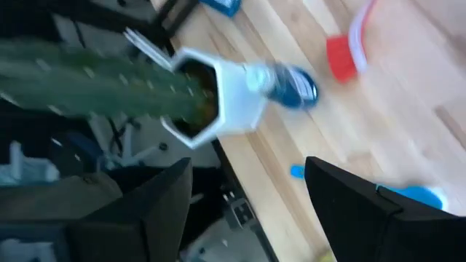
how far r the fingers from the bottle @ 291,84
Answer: 203 mm, roughly.
